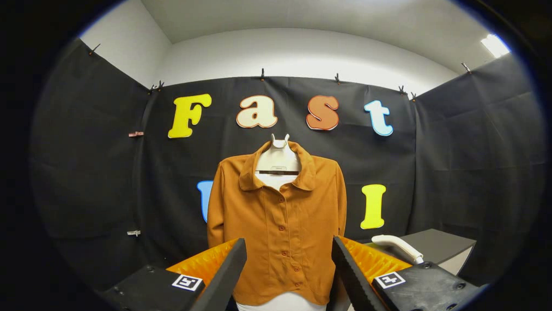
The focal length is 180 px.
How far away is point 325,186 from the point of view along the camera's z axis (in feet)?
1.676

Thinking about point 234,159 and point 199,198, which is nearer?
point 234,159

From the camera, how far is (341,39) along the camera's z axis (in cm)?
124.5

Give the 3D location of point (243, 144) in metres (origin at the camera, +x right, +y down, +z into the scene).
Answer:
(-0.176, -0.066, 0.948)

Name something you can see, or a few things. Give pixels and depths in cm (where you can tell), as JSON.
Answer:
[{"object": "white garment steamer", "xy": [404, 246], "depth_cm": 40.4}, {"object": "orange-brown buttoned shirt", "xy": [281, 228], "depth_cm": 47.1}, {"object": "dark grey block", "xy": [441, 245]}, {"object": "white torso stand", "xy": [284, 309]}]

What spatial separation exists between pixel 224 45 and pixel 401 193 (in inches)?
73.51

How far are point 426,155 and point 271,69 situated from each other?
1320mm

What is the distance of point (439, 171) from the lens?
0.829m

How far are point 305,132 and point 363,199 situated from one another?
57.1cm

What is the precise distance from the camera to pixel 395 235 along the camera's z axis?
88.5cm

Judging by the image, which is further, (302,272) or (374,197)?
(374,197)

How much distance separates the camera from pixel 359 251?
0.103m

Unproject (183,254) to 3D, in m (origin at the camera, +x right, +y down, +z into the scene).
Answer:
(-0.568, 0.660, 0.803)

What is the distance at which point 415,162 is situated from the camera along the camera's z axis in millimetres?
1003

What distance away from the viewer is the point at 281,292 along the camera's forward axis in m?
0.404

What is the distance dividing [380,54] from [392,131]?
99.8cm

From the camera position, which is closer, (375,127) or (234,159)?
(234,159)

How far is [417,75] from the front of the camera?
1.234 m
